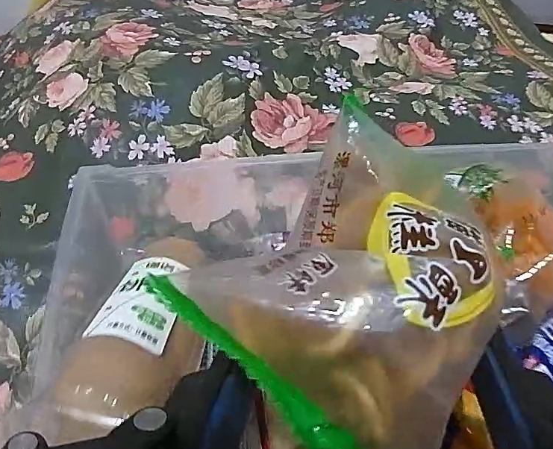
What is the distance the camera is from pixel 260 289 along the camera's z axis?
0.299 ft

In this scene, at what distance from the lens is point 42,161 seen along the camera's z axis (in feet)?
0.842

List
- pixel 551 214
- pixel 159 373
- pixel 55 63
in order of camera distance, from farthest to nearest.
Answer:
pixel 55 63
pixel 551 214
pixel 159 373

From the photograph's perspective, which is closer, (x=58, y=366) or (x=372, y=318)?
(x=372, y=318)

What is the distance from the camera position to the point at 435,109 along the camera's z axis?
30.0cm

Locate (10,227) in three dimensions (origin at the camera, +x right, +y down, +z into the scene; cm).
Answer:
(-15.3, 0.2, 23.0)

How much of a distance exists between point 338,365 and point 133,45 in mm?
301

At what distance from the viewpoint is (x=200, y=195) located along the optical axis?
0.633ft

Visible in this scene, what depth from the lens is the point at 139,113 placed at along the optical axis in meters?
0.277

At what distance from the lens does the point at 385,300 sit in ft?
0.286

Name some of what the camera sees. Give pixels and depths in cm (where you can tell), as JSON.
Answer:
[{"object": "floral blanket", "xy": [232, 67], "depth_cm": 29.8}, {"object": "brown roll", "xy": [120, 358], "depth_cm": 11.5}, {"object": "clear bin", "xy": [98, 209]}]

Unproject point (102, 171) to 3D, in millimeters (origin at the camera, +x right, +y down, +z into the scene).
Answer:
(-72, -21, 178)

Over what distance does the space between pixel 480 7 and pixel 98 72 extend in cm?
38.7

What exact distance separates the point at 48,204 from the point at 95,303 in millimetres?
109

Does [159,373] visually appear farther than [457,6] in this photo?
No

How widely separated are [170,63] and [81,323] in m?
0.207

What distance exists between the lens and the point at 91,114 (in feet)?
0.895

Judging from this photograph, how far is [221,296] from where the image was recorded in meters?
0.092
